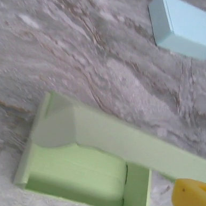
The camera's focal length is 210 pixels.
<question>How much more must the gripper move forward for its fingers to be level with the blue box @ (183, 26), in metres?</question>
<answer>around 0.377 metres</answer>
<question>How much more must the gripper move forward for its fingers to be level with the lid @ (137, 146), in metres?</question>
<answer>around 0.044 metres</answer>
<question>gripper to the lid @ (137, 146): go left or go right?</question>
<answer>right</answer>
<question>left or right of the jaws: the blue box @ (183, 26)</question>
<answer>right</answer>
